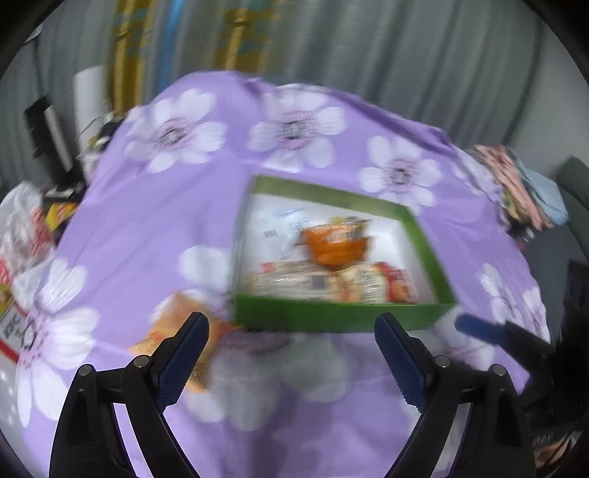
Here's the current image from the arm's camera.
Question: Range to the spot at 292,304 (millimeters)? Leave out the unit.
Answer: 188

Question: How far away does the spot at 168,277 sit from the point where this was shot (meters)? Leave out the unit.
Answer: 0.238

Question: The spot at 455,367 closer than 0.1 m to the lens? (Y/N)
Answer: Y

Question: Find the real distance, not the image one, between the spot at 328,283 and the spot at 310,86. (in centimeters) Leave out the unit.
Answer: 45.3

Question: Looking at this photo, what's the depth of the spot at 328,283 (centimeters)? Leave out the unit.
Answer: 25.5

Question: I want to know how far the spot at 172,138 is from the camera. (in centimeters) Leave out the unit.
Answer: 42.4

